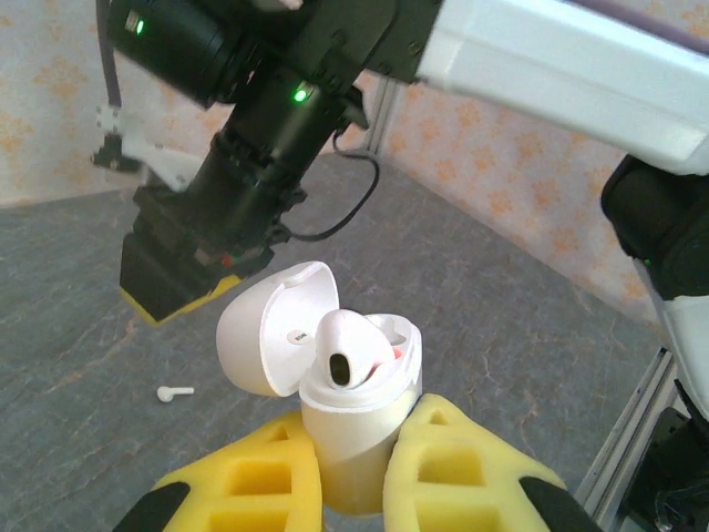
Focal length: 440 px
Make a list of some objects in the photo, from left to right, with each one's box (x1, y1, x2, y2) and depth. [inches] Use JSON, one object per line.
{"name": "white wireless earbud", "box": [157, 386, 195, 403], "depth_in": 16.2}
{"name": "white wireless earbud", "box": [316, 309, 395, 389], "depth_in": 3.0}

